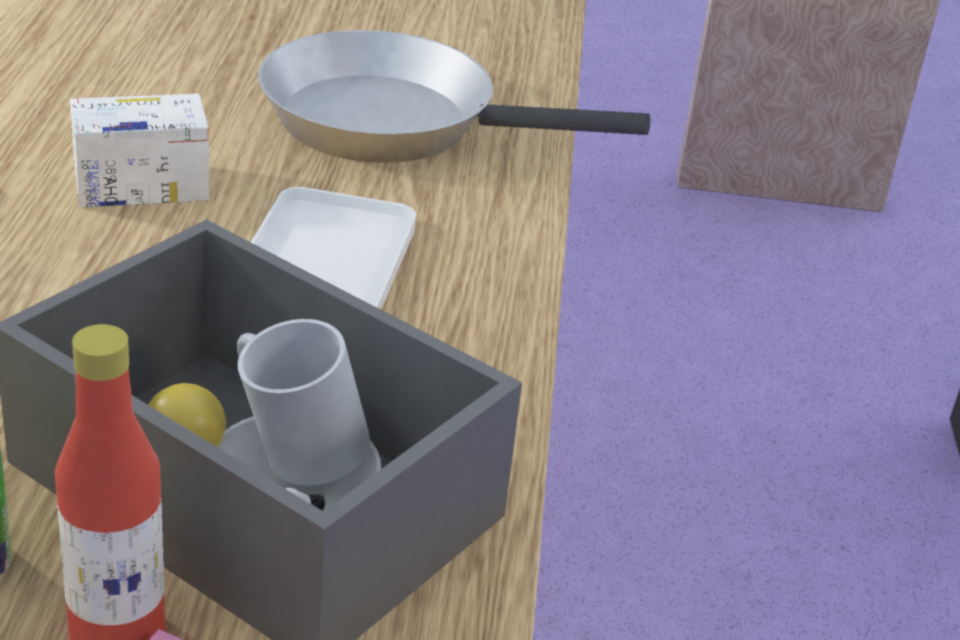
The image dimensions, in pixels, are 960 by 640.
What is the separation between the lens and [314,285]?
44.24 inches

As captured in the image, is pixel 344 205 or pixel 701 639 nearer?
pixel 344 205

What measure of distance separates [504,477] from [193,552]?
222mm

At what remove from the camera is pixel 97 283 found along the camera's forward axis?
1.101 m

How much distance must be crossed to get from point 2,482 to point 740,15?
2.106m

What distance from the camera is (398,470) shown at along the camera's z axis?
96.1 centimetres

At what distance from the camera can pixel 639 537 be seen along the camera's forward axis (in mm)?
2183

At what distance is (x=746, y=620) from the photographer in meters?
2.065

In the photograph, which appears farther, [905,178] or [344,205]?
[905,178]

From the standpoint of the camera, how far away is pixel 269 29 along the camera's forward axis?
177.0 cm

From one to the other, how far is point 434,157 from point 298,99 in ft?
0.572

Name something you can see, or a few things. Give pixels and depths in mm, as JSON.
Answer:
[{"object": "pan", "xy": [400, 97], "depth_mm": 1647}, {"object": "box", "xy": [140, 150], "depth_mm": 1395}]

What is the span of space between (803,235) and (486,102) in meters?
1.495

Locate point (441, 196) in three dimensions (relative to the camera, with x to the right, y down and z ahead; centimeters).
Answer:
(-3.7, -11.9, 148.9)

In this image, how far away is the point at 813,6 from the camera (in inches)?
110.52

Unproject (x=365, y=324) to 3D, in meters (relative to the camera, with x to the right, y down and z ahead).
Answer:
(-0.082, 0.003, 1.106)

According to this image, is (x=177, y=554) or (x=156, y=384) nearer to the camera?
(x=177, y=554)

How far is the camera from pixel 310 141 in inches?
60.39
